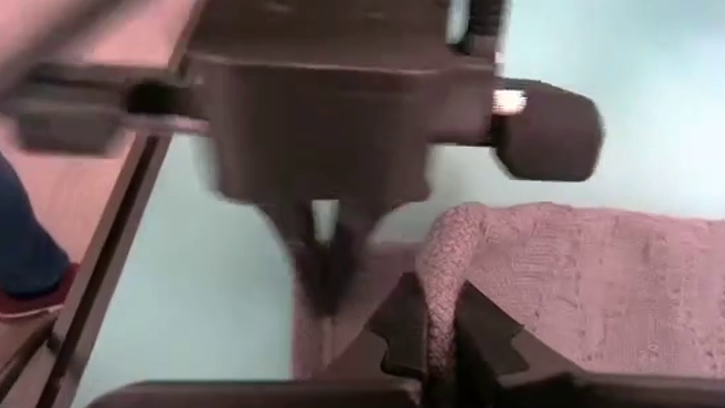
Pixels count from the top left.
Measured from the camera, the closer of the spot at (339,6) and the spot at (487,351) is the spot at (487,351).
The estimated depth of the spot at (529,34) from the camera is 29 centimeters.
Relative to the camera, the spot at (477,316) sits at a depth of 8 centimeters.
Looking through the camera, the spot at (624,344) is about 18 centimeters away.
